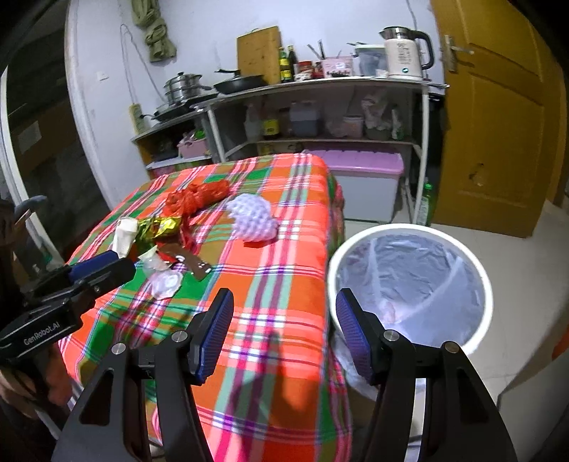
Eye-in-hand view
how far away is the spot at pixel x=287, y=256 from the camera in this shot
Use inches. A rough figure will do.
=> 10
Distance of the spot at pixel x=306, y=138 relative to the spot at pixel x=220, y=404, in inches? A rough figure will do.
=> 49
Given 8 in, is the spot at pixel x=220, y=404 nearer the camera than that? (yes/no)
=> yes
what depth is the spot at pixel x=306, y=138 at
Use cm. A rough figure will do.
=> 114
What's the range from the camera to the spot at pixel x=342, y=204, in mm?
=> 550
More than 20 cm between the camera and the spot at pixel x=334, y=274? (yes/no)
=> yes
